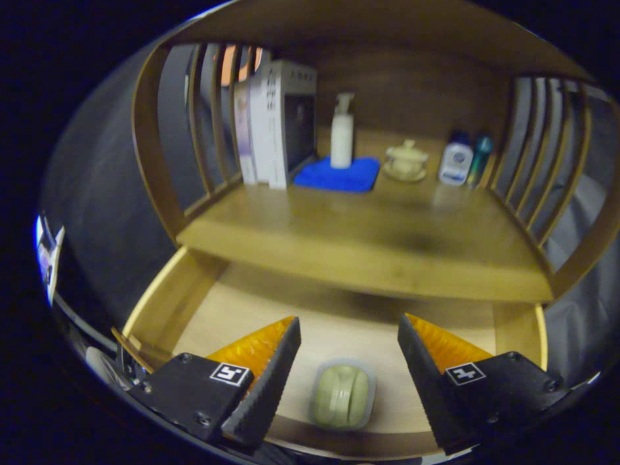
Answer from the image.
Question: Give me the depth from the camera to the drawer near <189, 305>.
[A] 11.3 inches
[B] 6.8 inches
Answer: A

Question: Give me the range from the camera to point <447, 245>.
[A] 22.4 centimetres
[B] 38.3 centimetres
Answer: A

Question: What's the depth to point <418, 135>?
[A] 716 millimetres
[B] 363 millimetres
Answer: B

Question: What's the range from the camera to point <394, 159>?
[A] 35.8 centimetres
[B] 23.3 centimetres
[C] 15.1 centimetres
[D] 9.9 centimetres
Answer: A

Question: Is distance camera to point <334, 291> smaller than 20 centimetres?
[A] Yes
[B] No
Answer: B

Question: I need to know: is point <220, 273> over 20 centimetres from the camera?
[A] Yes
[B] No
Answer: A

